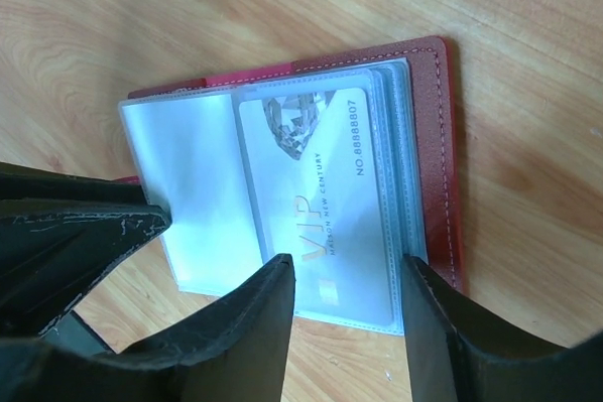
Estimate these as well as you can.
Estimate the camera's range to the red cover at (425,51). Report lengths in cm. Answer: Approximately 13.0 cm
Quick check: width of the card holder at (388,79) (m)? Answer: Approximately 0.099 m
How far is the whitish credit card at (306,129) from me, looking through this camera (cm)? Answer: Approximately 14.8 cm
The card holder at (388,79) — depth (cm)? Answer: Approximately 13.3 cm
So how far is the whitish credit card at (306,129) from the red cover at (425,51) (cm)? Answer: Approximately 4.6 cm
